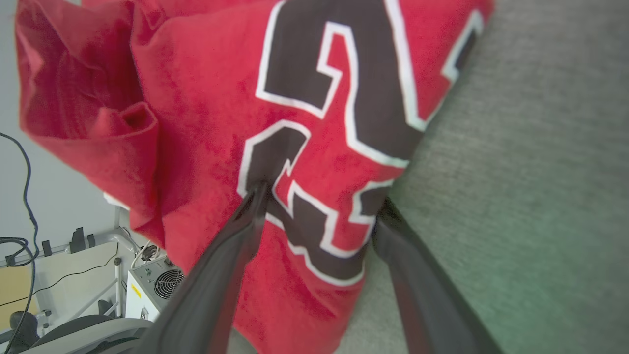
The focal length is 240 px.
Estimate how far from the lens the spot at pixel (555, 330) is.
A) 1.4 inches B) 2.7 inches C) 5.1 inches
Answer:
B
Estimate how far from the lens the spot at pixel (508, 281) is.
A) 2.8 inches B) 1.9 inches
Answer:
A
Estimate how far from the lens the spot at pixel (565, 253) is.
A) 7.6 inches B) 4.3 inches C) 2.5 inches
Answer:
C
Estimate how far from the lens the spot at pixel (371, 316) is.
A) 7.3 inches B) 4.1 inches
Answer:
B
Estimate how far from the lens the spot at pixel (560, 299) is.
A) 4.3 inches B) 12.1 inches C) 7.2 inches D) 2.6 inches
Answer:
D
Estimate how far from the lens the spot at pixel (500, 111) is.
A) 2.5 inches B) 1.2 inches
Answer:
A
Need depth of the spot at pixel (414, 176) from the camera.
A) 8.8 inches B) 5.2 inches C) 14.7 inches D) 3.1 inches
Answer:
D
